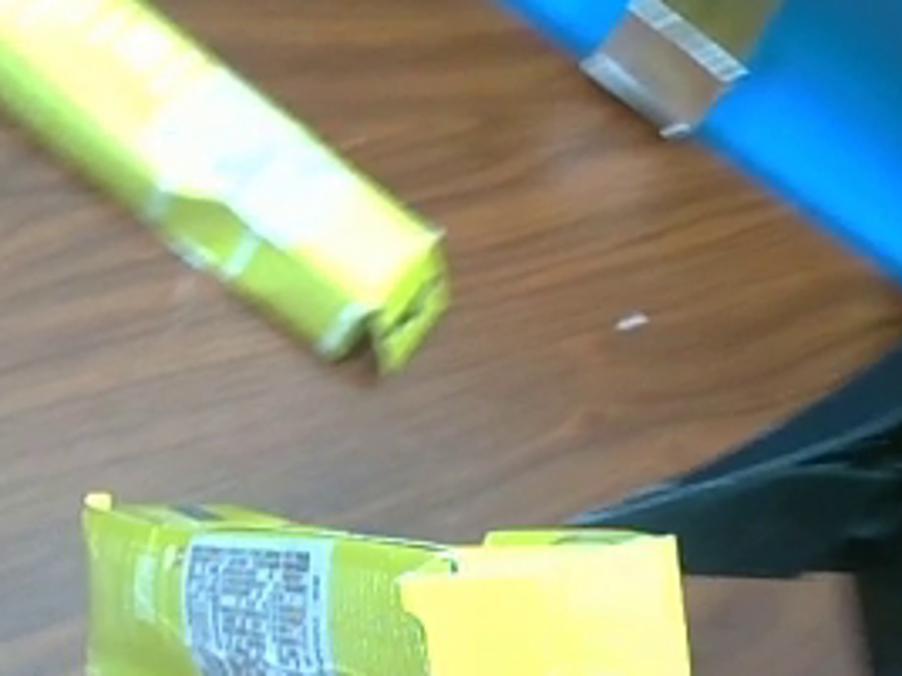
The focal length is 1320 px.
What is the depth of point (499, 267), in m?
0.47
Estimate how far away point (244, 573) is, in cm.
19.5
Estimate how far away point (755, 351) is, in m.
0.51
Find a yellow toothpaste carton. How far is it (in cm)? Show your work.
Position in the image: (28, 21)
Opposite edges: (133, 209), (237, 77)
Size in the image = sqrt((237 - 133)**2 + (209 - 77)**2) = 168 px
True size ~ 5.2 cm
Distance = focal length * true size / size in the image = 1320 * 5.2 / 168 = 40.9 cm
